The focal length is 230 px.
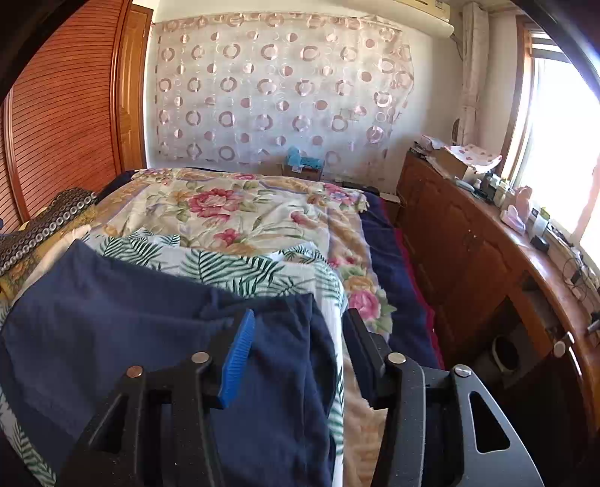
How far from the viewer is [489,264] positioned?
0.859 m

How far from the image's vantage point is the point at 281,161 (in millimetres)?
1855

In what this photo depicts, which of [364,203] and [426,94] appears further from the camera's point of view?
[426,94]

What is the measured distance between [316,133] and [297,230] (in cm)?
123.3

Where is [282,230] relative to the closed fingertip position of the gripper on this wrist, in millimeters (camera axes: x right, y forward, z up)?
(-58, 730, 129)

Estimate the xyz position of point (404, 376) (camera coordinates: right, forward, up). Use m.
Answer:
(0.035, 0.064, -0.039)

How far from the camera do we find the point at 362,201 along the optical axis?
116.3cm

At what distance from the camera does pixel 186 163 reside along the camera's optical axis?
1.839m

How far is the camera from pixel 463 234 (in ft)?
3.529

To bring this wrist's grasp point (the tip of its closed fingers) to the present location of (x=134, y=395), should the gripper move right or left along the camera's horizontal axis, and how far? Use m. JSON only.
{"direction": "left", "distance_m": 0.060}

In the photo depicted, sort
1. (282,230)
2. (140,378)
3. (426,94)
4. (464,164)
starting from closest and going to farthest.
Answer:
(140,378), (282,230), (464,164), (426,94)

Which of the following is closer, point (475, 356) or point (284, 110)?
point (475, 356)

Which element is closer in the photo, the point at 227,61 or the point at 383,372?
the point at 383,372

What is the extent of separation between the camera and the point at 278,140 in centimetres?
174.9

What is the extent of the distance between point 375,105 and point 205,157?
1499mm

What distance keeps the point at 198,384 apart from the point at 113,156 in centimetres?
136.0

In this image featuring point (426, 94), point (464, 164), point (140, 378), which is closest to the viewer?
point (140, 378)

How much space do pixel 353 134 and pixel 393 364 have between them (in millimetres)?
1950

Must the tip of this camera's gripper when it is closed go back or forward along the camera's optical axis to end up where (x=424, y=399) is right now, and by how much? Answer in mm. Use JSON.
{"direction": "back", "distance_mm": 77}

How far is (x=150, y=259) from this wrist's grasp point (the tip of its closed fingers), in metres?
0.261

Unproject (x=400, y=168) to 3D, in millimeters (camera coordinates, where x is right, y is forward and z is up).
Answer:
(910, 1836, 781)

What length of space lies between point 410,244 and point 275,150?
1334 millimetres

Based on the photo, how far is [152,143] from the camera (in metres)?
1.688

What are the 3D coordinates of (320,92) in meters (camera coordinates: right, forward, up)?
(0.172, 1.490, 1.272)

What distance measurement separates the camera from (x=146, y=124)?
5.121 ft

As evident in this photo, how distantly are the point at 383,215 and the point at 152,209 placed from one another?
1069 mm

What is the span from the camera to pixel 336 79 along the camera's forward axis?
1413 mm
